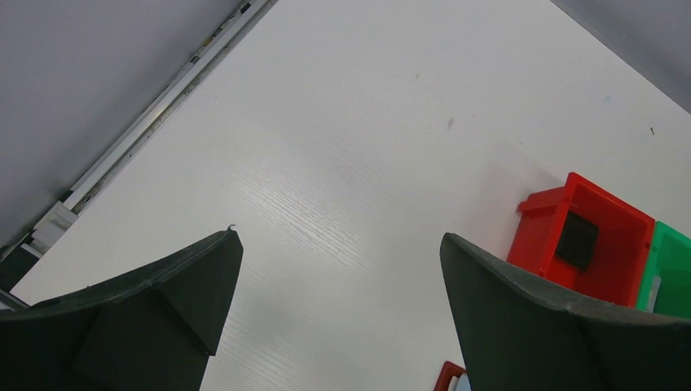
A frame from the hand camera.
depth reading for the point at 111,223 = 36 centimetres
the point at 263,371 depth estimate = 36 centimetres
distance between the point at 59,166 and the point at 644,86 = 78 centimetres
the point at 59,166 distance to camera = 36 centimetres
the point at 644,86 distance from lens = 53 centimetres
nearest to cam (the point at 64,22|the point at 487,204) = The point at 64,22
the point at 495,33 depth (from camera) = 49 centimetres
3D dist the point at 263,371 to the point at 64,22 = 35 centimetres
